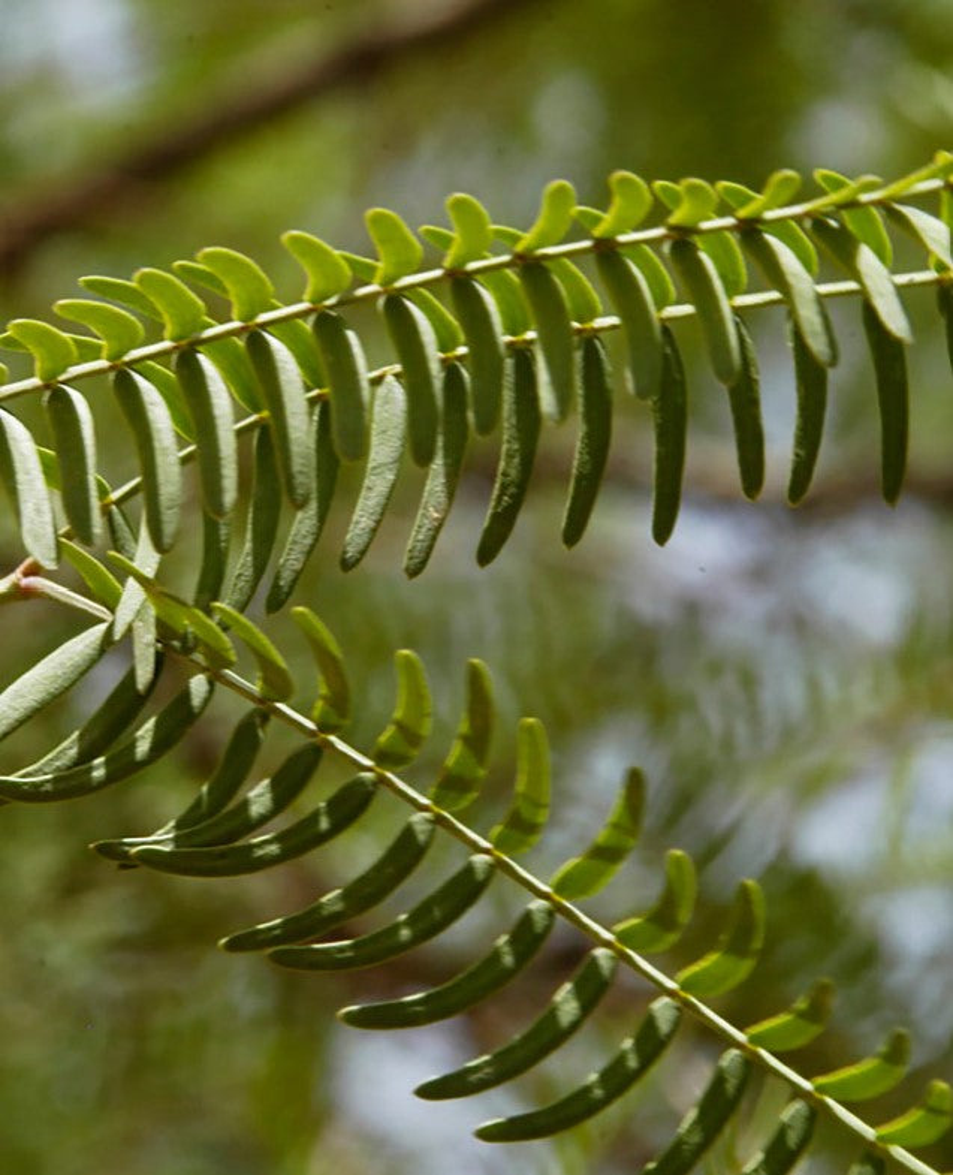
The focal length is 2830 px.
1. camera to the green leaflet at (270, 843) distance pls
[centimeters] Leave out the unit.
16.3
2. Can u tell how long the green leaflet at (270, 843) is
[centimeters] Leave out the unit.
1.4
